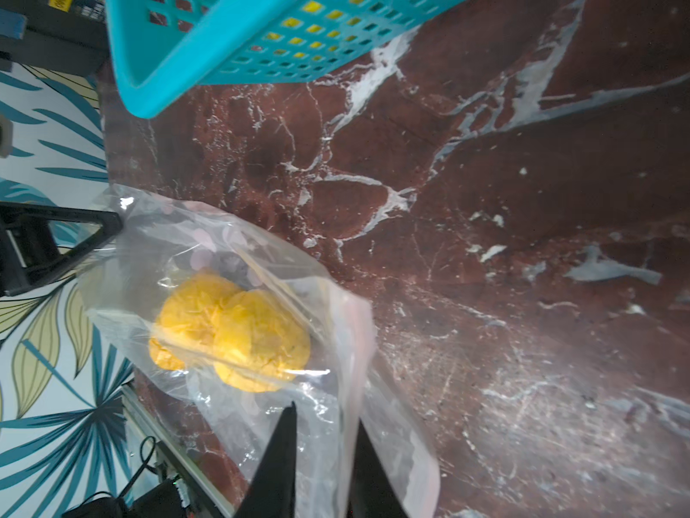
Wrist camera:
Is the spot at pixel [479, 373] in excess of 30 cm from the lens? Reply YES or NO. NO
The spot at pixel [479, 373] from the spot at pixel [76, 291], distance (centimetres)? The distance is about 70.7 cm.
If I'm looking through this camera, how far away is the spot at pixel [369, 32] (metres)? It's roughly 0.138 m from the lens.
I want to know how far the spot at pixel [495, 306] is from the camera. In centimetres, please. 15.1 cm from the camera.
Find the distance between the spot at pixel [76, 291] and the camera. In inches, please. Estimated at 20.8 in.
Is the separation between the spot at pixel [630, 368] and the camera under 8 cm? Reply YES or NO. NO
